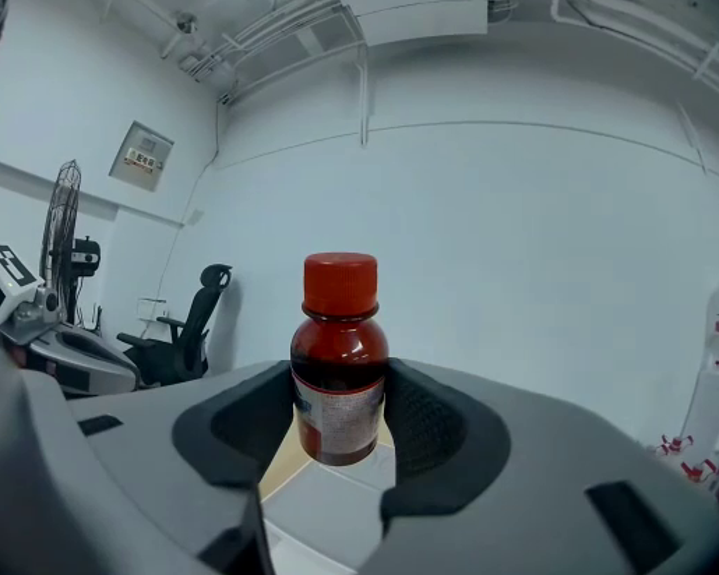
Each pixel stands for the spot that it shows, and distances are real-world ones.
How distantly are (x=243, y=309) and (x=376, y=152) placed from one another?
1319mm

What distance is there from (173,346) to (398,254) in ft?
5.211

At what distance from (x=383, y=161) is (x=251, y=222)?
3.284 feet

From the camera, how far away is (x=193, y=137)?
1384 millimetres

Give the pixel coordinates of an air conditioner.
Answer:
(423, 7)

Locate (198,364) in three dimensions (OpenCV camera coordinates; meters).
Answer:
(-0.997, 0.524, 1.115)

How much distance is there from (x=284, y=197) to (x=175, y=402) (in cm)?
143.6

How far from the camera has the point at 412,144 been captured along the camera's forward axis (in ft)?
3.216

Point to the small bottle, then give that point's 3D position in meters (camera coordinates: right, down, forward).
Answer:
[339, 356], at (-0.007, 0.026, 0.080)

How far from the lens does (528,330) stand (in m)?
0.778

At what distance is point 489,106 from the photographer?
82.3 cm

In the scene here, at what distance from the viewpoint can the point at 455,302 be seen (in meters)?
0.891

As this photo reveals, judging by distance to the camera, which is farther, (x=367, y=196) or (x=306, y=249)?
(x=306, y=249)

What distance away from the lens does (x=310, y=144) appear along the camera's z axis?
48.05 inches

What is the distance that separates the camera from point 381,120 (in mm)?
1048

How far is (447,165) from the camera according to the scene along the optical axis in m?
0.915

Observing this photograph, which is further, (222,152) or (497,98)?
(222,152)

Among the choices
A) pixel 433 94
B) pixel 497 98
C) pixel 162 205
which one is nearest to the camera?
pixel 497 98

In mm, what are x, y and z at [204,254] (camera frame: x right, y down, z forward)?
(-1351, -252, 1558)
